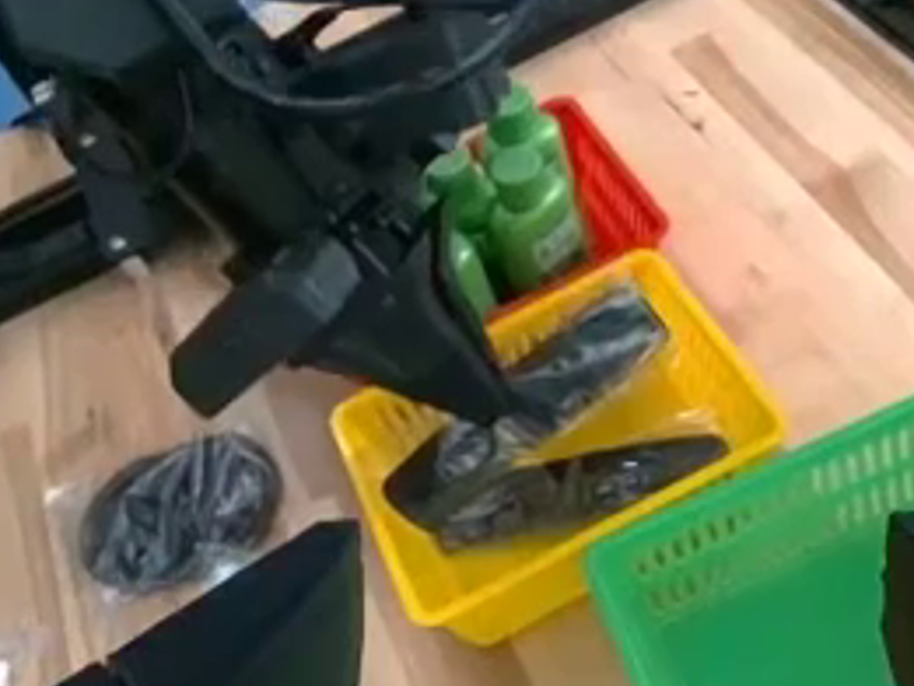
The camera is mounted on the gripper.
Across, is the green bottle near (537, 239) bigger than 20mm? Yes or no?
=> Yes
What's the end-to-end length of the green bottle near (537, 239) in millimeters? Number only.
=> 60
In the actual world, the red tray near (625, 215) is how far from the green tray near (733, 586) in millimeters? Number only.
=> 175
